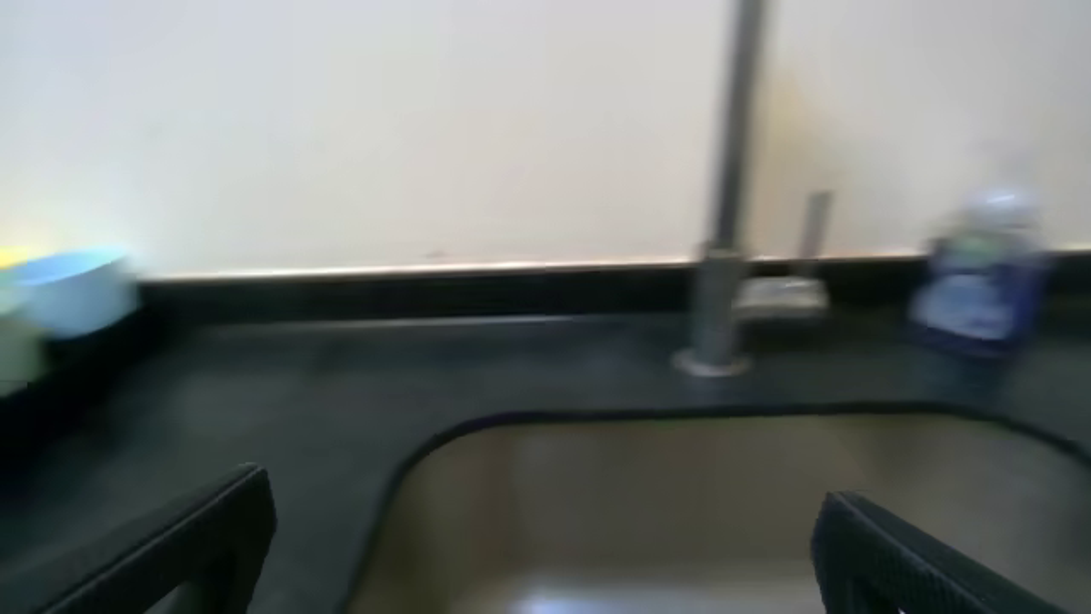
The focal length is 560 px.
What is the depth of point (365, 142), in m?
0.453
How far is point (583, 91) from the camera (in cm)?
43.6
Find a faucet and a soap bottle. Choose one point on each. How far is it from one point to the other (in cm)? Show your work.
Faucet: at (737, 299), depth: about 39.0 cm
Soap bottle: at (975, 301), depth: about 41.3 cm
Difference across the image: about 18.7 cm
Depth difference = 41.3 - 39.0 = 2.3 cm
Distance = sqrt(difference across the image^2 + depth difference^2) = sqrt(18.7^2 + 2.3^2) = 18.8 cm
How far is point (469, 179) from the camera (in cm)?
46.5
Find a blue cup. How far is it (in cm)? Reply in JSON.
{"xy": [74, 283], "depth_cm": 42.0}
